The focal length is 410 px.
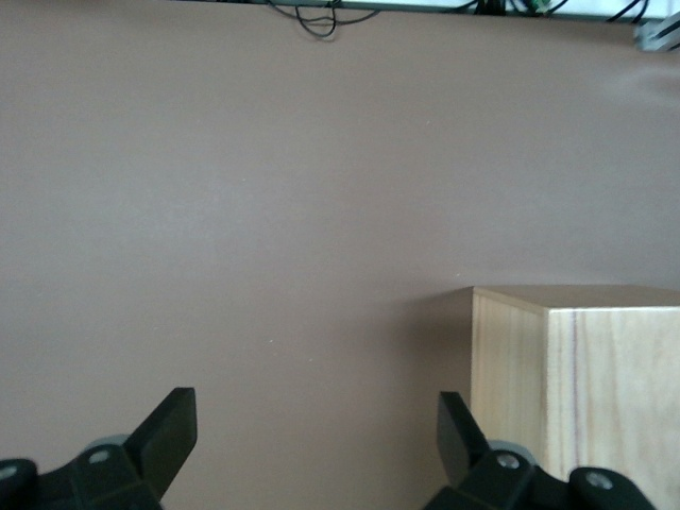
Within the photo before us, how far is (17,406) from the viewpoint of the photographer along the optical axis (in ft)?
1.984

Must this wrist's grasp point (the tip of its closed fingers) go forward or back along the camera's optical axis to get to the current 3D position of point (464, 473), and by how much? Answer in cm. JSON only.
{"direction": "back", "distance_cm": 4.7}

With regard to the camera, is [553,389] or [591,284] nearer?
[553,389]

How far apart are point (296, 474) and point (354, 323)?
0.820 feet

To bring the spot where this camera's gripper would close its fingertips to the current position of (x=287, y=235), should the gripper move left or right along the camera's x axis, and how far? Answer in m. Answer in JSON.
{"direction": "left", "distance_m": 0.074}

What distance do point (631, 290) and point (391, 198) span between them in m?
0.366

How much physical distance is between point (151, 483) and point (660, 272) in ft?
2.561

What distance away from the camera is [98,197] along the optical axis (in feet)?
1.978

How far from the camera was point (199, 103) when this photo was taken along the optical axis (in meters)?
0.607

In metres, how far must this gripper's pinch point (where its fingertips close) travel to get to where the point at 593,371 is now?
0.384

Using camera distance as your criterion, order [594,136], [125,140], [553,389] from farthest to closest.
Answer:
[594,136], [125,140], [553,389]

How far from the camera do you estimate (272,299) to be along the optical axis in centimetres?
62.2

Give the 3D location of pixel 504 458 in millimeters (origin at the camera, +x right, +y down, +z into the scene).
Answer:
(42, 52, 106)

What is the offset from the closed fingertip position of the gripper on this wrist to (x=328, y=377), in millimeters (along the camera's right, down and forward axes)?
(-12, 119, 466)

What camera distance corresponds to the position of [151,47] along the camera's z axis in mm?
601

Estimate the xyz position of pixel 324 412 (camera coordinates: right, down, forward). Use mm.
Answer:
(-29, 235, 631)

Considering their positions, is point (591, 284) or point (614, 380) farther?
point (591, 284)

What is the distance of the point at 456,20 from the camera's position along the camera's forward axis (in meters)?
0.625

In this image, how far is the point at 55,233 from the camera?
1.971 ft

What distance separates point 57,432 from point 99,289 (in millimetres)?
224

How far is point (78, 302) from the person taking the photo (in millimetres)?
606

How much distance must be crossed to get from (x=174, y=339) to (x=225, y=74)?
402 mm

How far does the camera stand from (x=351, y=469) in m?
0.636

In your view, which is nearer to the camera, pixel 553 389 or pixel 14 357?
pixel 553 389

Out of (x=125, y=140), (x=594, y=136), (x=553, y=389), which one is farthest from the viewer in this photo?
(x=594, y=136)

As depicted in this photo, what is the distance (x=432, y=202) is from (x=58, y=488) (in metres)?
0.588

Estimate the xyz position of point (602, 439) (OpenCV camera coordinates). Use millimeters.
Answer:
(276, 191, 433)
